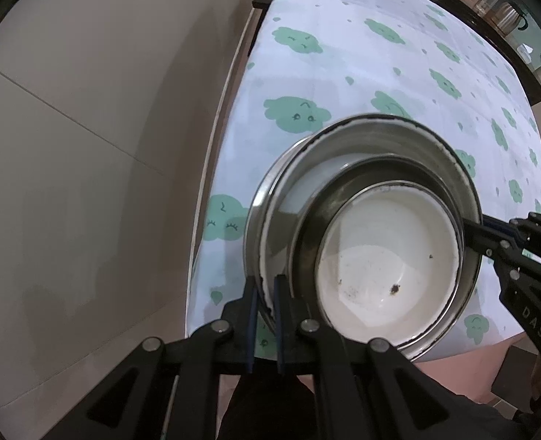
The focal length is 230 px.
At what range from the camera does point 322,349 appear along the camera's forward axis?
65mm

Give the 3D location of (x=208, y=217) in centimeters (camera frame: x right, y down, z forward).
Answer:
(-5.8, -0.2, 20.5)

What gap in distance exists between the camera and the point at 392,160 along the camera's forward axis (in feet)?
0.404

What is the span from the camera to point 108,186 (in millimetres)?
332

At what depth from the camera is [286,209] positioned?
12.0 cm

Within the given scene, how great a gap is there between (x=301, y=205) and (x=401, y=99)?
0.229m

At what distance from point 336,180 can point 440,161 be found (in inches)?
3.28

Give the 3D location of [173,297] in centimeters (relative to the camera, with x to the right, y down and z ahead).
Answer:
(-34.3, 27.5, 70.9)

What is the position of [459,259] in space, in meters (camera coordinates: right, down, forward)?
(0.141, 0.028, 0.121)

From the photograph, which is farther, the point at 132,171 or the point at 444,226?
the point at 132,171

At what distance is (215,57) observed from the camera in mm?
690

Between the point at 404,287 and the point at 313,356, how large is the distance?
12.4 cm

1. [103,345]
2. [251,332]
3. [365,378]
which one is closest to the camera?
[365,378]

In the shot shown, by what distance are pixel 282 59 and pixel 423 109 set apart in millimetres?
192

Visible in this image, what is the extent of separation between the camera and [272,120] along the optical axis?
0.688 feet

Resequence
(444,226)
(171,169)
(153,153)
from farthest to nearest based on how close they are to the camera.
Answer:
(171,169)
(153,153)
(444,226)

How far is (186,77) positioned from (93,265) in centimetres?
55.0

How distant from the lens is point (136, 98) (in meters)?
0.348

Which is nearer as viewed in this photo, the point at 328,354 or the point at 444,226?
the point at 328,354

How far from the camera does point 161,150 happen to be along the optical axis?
509 mm

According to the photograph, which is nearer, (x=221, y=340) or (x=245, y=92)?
(x=221, y=340)

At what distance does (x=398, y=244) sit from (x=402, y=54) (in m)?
0.291

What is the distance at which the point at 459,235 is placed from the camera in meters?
0.119
